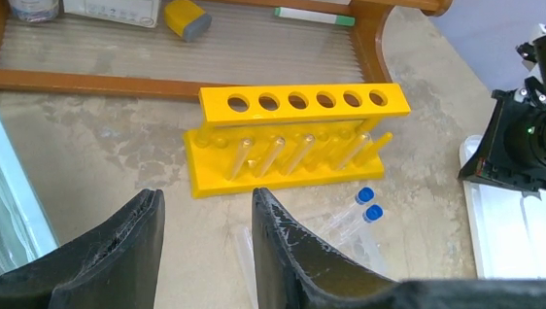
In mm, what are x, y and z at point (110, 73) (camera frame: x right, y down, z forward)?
(-187, -93, 459)

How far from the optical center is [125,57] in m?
0.474

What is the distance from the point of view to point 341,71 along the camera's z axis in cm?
59.5

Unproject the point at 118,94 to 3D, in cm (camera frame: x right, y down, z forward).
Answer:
(-17.1, -6.6, 44.2)

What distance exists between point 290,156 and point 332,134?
0.053 m

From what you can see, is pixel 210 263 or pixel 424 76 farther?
pixel 424 76

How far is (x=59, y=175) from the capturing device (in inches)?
15.63

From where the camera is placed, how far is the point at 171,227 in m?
0.412

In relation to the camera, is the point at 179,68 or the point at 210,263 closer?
the point at 210,263

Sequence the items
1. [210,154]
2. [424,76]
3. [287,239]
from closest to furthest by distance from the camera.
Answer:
[287,239] < [210,154] < [424,76]

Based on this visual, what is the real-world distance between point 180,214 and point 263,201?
1.021 feet

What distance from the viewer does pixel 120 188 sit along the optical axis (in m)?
0.413

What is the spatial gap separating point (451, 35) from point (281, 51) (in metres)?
0.364

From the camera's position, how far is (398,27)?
0.691m

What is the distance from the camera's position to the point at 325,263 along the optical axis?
84 millimetres

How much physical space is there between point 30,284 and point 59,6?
1.607ft

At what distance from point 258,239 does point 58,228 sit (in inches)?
12.81

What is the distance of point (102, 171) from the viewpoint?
415 mm

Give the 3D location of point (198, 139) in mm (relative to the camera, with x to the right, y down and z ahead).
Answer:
(-80, -16, 440)

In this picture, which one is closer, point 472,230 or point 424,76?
point 472,230

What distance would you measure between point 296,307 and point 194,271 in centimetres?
35.8

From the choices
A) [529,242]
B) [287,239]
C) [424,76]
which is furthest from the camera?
[424,76]

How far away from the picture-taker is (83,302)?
0.205 ft
